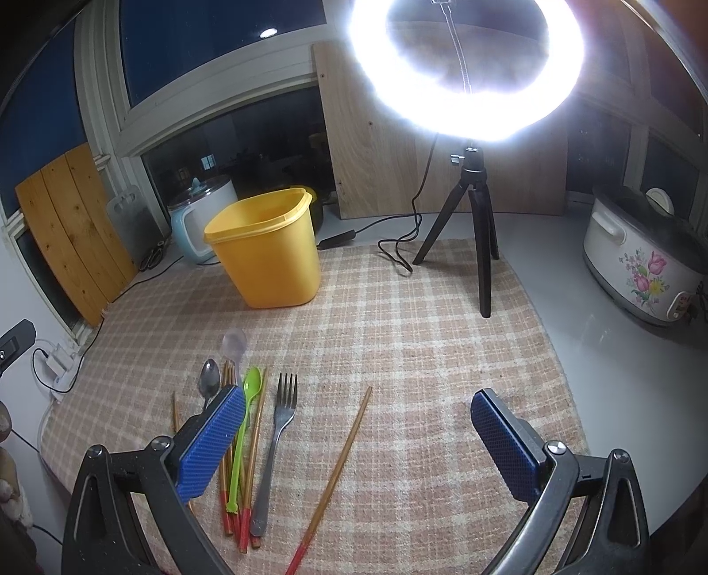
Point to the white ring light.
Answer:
(465,67)

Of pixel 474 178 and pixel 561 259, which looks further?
pixel 561 259

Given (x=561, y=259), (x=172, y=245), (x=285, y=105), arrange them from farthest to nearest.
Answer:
(x=172, y=245) > (x=285, y=105) > (x=561, y=259)

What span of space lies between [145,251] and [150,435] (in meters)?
0.654

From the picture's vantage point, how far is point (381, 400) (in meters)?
0.272

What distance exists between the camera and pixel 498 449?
79 millimetres

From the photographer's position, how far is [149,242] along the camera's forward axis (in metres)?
0.667

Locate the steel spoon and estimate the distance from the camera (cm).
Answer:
[209, 381], 30.4 cm

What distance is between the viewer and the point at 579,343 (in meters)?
0.268

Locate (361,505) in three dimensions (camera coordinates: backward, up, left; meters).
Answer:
(-0.194, -0.175, -0.004)

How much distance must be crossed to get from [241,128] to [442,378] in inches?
28.13

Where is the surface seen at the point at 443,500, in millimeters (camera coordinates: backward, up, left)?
(-185, -167, -76)

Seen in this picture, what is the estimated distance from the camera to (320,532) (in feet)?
0.585

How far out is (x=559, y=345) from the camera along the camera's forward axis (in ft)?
0.892

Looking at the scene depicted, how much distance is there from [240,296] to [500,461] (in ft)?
1.457

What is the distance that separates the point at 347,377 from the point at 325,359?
0.038 m

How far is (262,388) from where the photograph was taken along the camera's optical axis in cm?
29.6

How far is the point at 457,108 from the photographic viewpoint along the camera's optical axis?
0.736 ft

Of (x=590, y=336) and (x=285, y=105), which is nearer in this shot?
(x=590, y=336)

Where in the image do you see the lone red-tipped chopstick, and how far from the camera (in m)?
[336,478], 0.215 m
